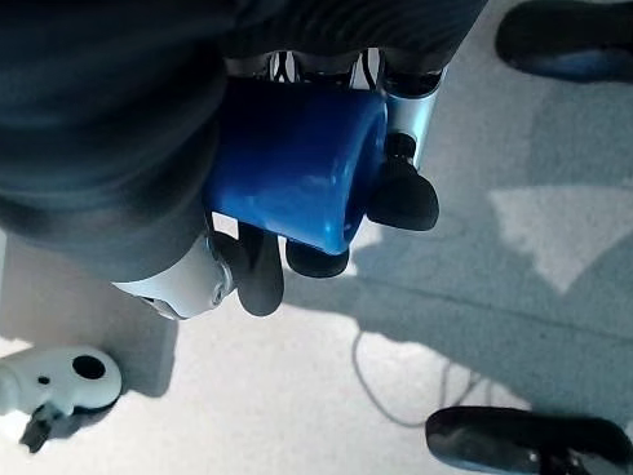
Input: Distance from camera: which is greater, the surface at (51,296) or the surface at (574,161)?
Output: the surface at (51,296)
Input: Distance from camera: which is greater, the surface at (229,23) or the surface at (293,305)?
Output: the surface at (293,305)
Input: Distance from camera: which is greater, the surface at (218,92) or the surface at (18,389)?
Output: the surface at (18,389)
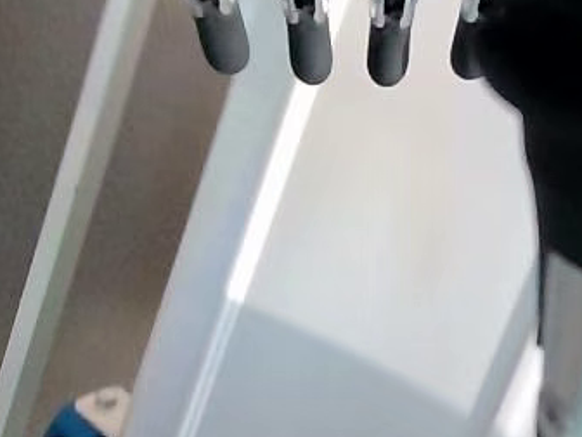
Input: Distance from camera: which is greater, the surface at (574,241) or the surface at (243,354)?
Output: the surface at (243,354)
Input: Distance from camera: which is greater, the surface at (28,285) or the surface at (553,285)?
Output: the surface at (28,285)
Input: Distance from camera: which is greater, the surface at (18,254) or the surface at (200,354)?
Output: the surface at (18,254)
